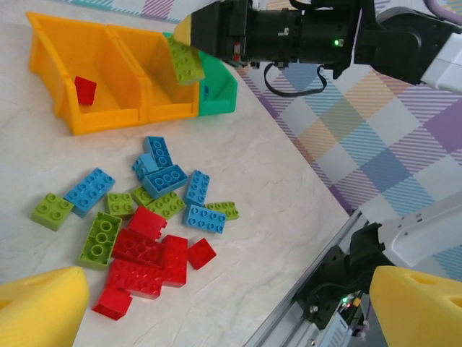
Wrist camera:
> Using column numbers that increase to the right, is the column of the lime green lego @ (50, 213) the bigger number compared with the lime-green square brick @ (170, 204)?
No
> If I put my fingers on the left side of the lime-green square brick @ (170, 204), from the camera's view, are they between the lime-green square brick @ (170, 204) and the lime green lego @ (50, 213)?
Yes
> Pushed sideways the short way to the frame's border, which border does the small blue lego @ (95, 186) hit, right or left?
Left
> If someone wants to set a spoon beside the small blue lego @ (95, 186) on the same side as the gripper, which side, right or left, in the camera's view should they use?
Right
